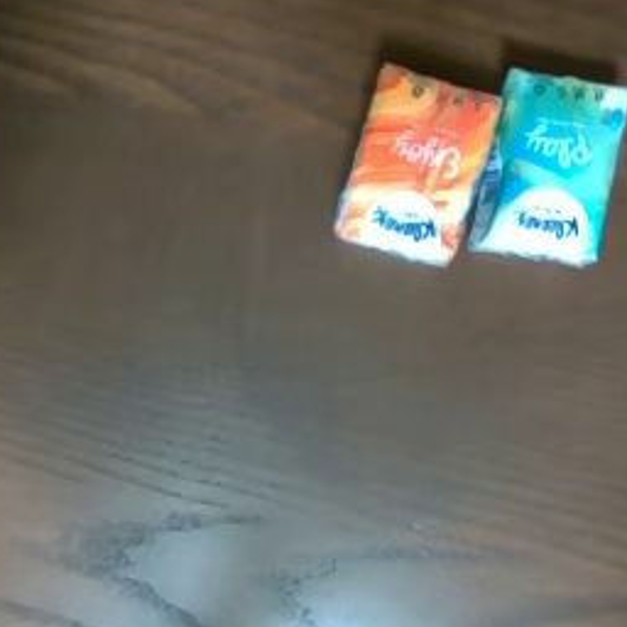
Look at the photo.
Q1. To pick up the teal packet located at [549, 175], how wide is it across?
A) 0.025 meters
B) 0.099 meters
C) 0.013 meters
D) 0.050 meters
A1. D) 0.050 meters

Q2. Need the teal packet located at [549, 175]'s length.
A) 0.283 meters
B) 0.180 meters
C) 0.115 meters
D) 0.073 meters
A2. D) 0.073 meters

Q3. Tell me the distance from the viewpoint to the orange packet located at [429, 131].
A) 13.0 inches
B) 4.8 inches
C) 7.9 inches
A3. A) 13.0 inches

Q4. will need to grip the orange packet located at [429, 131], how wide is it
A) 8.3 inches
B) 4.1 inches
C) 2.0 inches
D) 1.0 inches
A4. C) 2.0 inches

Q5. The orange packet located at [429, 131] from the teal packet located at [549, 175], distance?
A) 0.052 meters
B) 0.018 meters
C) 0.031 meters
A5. A) 0.052 meters

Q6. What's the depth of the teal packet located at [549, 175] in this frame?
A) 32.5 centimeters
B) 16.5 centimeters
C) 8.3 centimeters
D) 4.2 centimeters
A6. A) 32.5 centimeters

